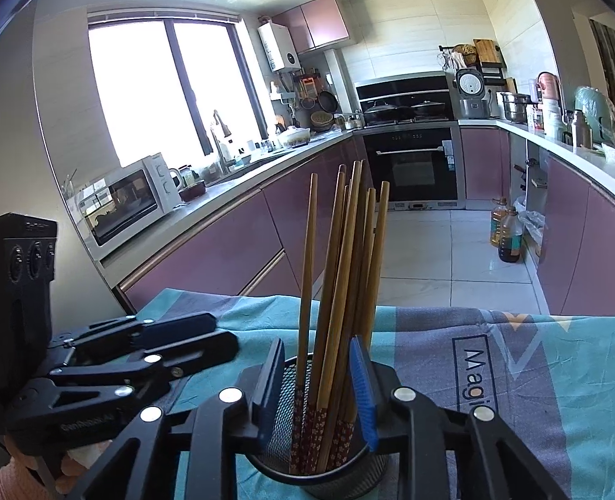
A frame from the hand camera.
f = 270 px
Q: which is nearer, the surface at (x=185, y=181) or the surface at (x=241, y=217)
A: The surface at (x=241, y=217).
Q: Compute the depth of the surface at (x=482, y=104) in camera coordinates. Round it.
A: 156 centimetres.
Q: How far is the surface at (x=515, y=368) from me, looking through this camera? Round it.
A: 18 centimetres.
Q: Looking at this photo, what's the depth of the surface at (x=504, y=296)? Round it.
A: 110 centimetres.
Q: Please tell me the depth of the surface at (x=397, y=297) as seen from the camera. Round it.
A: 136 centimetres.
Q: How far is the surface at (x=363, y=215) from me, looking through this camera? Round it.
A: 15 centimetres.
